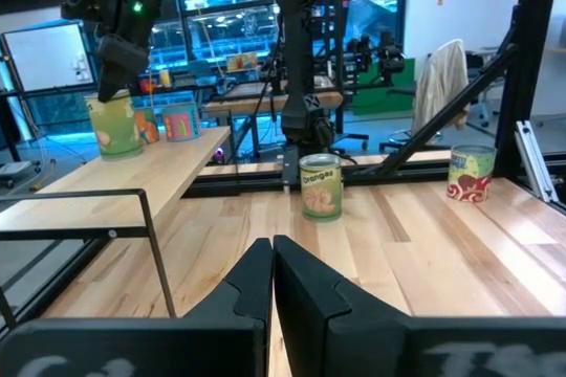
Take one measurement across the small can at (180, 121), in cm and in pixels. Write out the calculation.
Actual size ≈ 5.7 cm
Edges: (165, 124), (198, 119)
Size in the image = √((198 - 165)² + (124 - 119)²) = 33 px
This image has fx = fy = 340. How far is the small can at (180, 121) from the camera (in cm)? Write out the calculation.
Distance from the camera = focal length · actual size / size in the image = 340 · 5.7 / 33 = 58.7 cm
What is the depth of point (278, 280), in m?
0.089
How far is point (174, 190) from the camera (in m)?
0.372
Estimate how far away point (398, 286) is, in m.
0.404
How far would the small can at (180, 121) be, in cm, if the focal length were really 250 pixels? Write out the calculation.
Distance from the camera = focal length · actual size / size in the image = 250 · 5.7 / 33 = 43.2 cm
